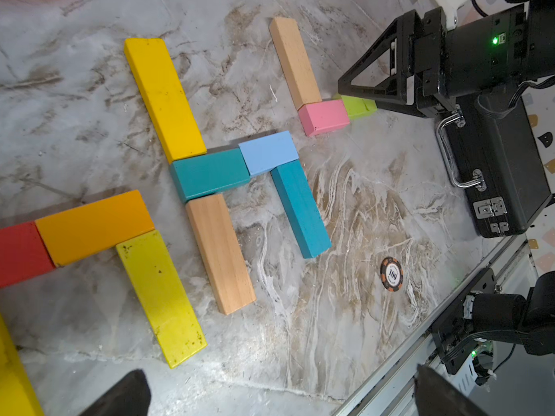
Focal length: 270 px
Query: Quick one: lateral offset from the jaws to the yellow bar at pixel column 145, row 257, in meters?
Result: 0.094 meters to the left, roughly.
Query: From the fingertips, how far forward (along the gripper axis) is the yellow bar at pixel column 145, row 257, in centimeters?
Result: 9.7 centimeters along the approach axis.
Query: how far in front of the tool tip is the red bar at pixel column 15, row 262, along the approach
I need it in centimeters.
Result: Still 6.6 centimeters.
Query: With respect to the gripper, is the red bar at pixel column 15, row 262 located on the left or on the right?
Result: Left for the red bar at pixel column 15, row 262.
